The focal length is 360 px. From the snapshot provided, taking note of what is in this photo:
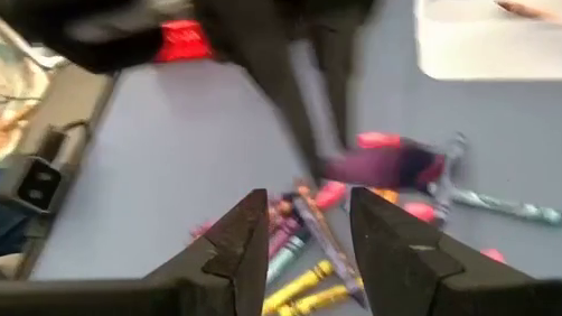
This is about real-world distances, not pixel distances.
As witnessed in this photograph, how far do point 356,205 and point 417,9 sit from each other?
0.348 m

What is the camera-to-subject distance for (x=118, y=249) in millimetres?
313

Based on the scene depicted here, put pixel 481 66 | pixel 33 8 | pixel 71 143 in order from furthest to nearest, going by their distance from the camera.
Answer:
pixel 71 143 > pixel 481 66 > pixel 33 8

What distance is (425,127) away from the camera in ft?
0.994

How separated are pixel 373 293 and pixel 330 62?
0.076m

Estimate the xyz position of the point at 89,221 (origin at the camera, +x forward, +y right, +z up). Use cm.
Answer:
(33.7, -18.0, -5.9)

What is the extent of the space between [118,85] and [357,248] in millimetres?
414

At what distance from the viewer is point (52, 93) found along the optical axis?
1.861m

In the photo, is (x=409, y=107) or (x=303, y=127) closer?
(x=303, y=127)

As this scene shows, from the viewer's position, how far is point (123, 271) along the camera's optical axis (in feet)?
0.987

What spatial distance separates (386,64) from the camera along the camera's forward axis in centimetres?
34.7

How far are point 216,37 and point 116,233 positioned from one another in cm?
24.9

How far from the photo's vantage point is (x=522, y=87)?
0.300 m

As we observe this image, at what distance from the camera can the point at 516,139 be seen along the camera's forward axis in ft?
0.916

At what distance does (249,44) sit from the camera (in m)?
0.123

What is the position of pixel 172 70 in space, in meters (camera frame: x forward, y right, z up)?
(0.422, -0.127, 0.103)

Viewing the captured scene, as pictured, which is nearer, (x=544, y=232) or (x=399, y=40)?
(x=544, y=232)

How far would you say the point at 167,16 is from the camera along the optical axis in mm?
141

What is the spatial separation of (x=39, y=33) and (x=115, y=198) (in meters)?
0.245

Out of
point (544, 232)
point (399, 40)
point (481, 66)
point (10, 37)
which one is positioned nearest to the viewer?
point (544, 232)

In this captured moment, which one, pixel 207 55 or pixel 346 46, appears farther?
pixel 207 55

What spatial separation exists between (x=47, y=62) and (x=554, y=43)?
2.265m

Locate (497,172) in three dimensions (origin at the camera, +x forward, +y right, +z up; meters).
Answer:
(0.270, 0.159, -0.010)
